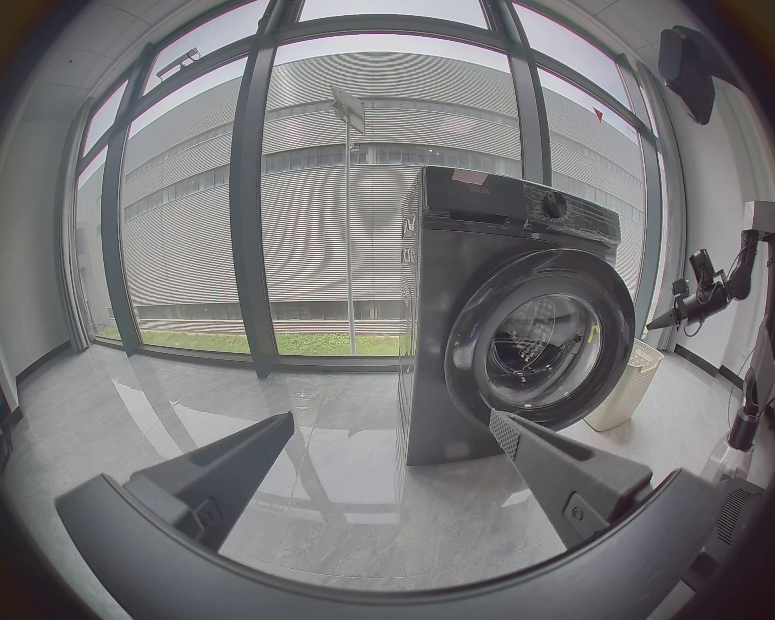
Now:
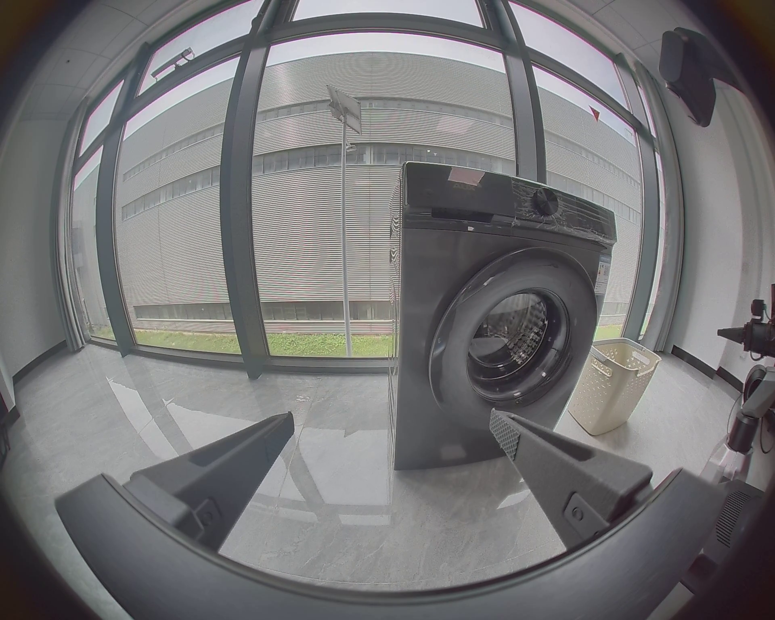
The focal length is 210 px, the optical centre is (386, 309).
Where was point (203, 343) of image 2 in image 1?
[210, 343]
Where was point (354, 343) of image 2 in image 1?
[357, 343]
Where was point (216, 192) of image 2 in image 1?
[222, 192]
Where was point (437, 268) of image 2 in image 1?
[453, 269]
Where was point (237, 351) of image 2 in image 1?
[244, 351]
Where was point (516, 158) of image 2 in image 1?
[521, 158]
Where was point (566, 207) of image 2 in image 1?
[574, 209]
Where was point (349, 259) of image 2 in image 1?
[353, 259]
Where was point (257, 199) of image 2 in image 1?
[263, 199]
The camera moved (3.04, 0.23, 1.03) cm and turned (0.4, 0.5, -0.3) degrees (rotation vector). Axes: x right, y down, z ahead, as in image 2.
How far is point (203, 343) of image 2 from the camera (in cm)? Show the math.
In image 1: (210, 343)
Lens distortion: too large to triangulate
Depth: about 111.2 cm
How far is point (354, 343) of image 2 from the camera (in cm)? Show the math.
In image 1: (357, 343)
Lens distortion: small
Without the rotation = (357, 343) rotated by (-0.4, -0.5, 0.3) degrees = (355, 344)
Shift in x = 355 - 354 = 1 px, too small to triangulate
Depth: about 112.8 cm
